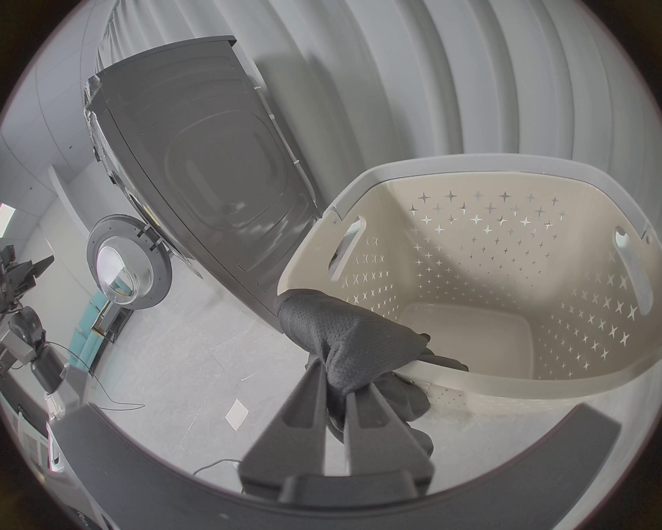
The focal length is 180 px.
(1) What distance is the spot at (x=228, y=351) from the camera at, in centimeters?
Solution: 58 centimeters
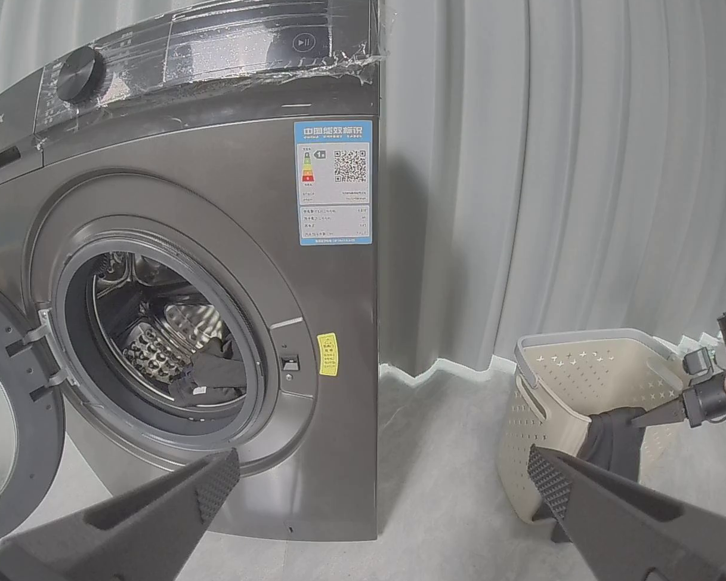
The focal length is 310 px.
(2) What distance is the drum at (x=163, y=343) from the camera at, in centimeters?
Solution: 64 centimeters
